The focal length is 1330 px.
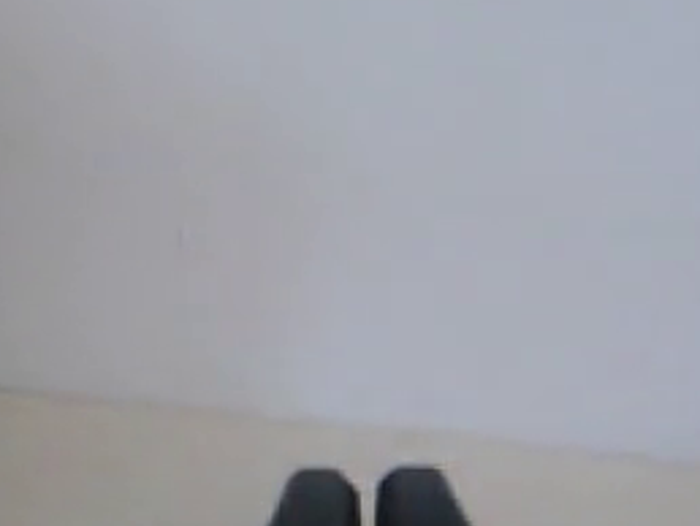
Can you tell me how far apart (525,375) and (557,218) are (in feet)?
0.316

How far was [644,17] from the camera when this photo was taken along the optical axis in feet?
2.005

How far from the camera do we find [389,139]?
641 millimetres

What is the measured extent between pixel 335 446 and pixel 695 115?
0.254m

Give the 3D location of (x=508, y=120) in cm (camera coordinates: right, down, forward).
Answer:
(7.6, -6.8, 63.7)

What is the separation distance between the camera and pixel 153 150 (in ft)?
2.110

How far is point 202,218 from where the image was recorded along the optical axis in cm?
66.2

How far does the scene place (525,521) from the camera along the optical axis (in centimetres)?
68.5

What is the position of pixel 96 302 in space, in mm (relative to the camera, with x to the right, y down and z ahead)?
(-129, 20, 686)

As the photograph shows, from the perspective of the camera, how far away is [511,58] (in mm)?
621

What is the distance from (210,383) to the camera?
0.714 m

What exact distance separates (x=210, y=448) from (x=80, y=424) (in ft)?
0.223

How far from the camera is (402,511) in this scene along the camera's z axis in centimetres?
10.7

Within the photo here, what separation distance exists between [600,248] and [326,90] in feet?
0.536

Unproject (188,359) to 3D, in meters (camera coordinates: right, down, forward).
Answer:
(-0.084, 0.050, 0.705)

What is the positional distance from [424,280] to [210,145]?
0.131 m

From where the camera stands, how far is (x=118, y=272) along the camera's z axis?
677mm

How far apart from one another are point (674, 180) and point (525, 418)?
15.9 cm
